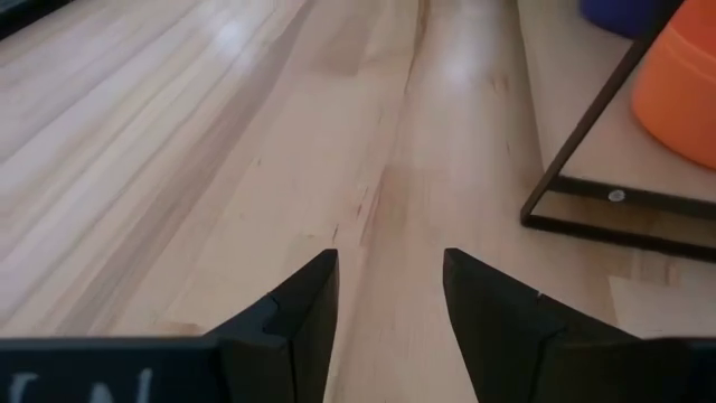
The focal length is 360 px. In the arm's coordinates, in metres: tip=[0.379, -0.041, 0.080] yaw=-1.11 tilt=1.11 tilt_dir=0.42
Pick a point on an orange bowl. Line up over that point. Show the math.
Orange bowl: pixel (682, 83)
Spot straight below the gripper: (371, 369)
Gap right in the image ≈ 0.155 m
Gap up in the image ≈ 0.110 m
Image right, in the arm's axes = (cos(yaw), sin(yaw)) = (cos(-1.11), sin(-1.11)) = (0.445, -0.896)
Image up, in the arm's axes = (-sin(yaw), cos(yaw)) = (0.896, 0.445)
Move = gap right · image right + gap up · image up = 0.155 · (0.445, -0.896) + 0.110 · (0.896, 0.445) = (0.168, -0.090) m
New position = tip + move = (0.379, -0.041) + (0.168, -0.090) = (0.547, -0.131) m
Distance to move = √(0.168² + (-0.090)²) = 0.191 m
Already lined up (within 0.02 m)? 0.191 ≥ 0.02, so no
